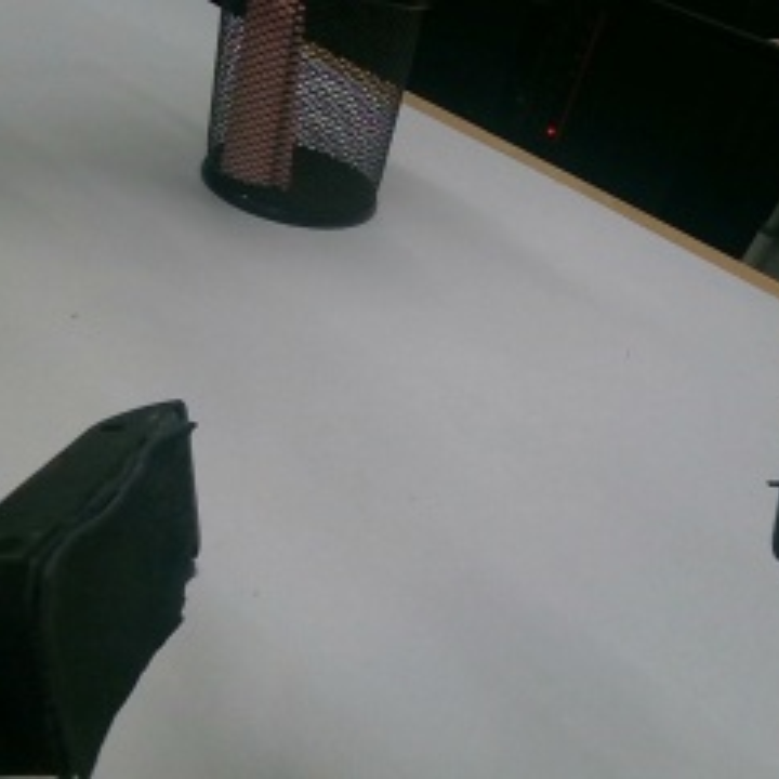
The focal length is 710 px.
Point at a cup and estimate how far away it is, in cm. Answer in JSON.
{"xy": [296, 105], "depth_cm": 28.2}
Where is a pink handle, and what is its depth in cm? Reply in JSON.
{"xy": [267, 76], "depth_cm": 27.7}
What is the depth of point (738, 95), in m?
1.509
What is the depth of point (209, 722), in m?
0.135
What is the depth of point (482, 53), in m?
1.542
